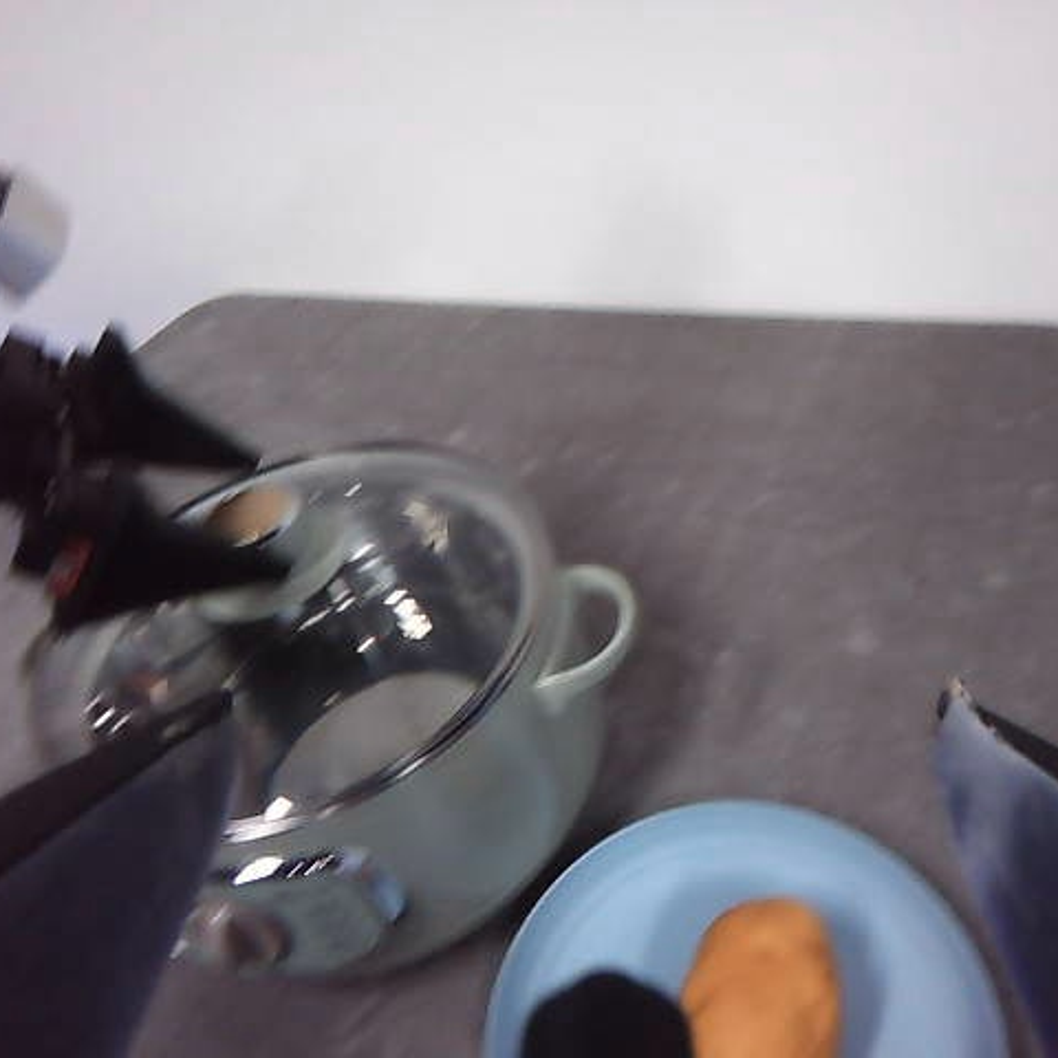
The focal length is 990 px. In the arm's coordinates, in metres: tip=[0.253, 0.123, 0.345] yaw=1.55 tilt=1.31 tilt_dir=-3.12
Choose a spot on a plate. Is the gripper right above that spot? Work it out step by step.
Plate: pixel (633, 904)
Where the gripper would land: below the image
Error right in the image ≈ -0.023 m
Error up in the image ≈ 0.171 m
Image right, in the arm's axes = (cos(yaw), sin(yaw)) = (cos(1.55), sin(1.55)) = (0.021, 1.000)
Image up, in the arm's axes = (-sin(yaw), cos(yaw)) = (-1.000, 0.021)
Move = error right · image right + error up · image up = -0.023 · (0.021, 1.000) + 0.171 · (-1.000, 0.021) = (-0.171, -0.019) m
Target = tip + move = (0.253, 0.123) + (-0.171, -0.019) = (0.082, 0.104) m
Distance to move = √((-0.171)² + (-0.019)²) = 0.172 m
Lined up (within 0.02 m)? 0.172 ≥ 0.02, so no
